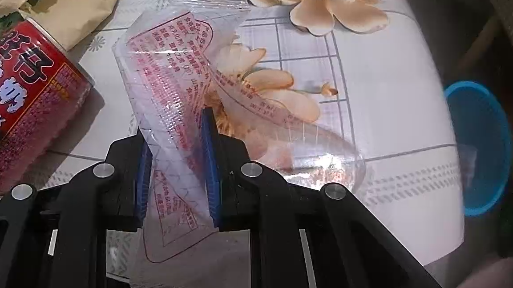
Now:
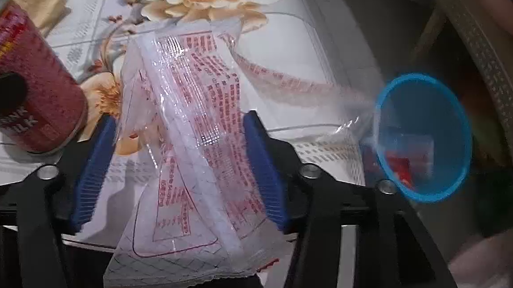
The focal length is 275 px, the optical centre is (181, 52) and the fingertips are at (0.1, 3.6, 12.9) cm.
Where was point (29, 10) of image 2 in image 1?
out of view
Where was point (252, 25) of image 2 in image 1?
[376, 24]
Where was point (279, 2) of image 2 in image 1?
out of view
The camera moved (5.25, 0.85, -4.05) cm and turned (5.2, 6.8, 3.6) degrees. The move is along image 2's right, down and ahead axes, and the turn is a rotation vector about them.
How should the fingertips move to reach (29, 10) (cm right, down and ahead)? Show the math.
Match in image 1: out of view, so can't triangulate
Depth by eye ≈ 25.1 cm
Right of the camera ≈ -15.8 cm
Down from the camera ≈ -4.4 cm
Offset = (right, down, depth) − fingertips = (-15.8, -4.4, 25.1) − (0.1, 3.6, 12.9) = (-15.9, -8.0, 12.2) cm
If I closed now, would that point be between the fingertips? no
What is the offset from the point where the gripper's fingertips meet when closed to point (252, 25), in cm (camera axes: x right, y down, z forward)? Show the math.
Match in image 1: (376, 24)
Lens distortion: too large to triangulate
Depth by eye ≈ 19.9 cm
Right of the camera ≈ 5.3 cm
Down from the camera ≈ -2.0 cm
Offset = (right, down, depth) − fingertips = (5.3, -2.0, 19.9) − (0.1, 3.6, 12.9) = (5.2, -5.6, 7.0) cm
If I closed now, would that point be between the fingertips? no
